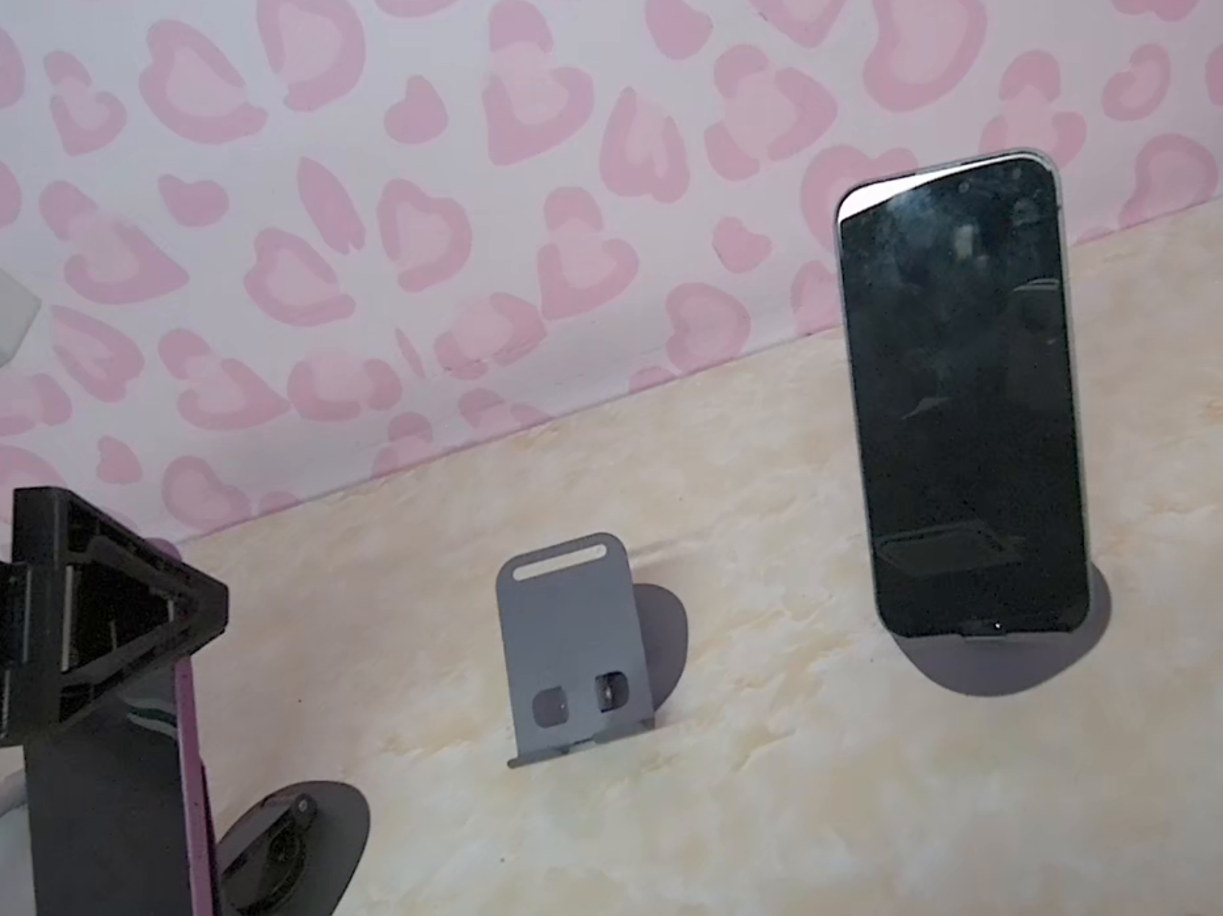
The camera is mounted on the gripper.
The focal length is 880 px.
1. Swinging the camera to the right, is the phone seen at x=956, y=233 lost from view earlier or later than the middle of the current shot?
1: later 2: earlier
1
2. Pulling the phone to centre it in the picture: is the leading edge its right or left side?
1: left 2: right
1
